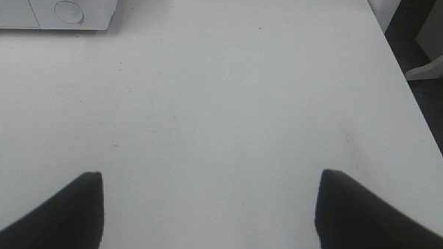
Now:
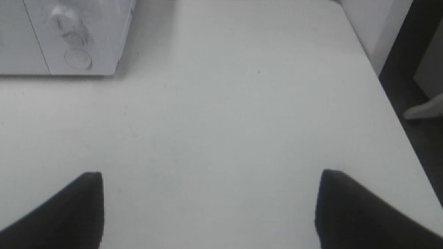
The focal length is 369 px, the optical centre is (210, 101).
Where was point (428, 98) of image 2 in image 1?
[429, 60]
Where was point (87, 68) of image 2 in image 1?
[78, 22]
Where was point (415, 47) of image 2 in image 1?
[419, 8]
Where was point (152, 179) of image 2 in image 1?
[148, 138]
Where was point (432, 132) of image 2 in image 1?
[432, 95]
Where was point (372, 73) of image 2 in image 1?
[377, 32]
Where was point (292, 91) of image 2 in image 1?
[294, 49]
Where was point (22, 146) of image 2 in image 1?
[13, 103]
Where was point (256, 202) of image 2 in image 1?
[254, 161]
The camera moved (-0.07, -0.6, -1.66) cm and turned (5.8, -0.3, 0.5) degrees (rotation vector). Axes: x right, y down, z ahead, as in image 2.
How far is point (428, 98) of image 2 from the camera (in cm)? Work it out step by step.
In image 1: (429, 60)
Lens distortion: small
Without the rotation = (429, 60) rotated by (-5.8, 0.3, -0.5) degrees = (430, 96)
Shift in x = 430 - 428 = 2 px, too small to triangulate
Depth by eye: about 163.5 cm
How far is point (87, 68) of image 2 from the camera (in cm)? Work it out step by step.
In image 1: (78, 22)
Lens distortion: small
Without the rotation = (78, 22) rotated by (-5.8, 0.3, -0.5) degrees = (82, 62)
Shift in y = 62 - 68 = -6 px, too small to triangulate
Depth by eye: about 53.3 cm
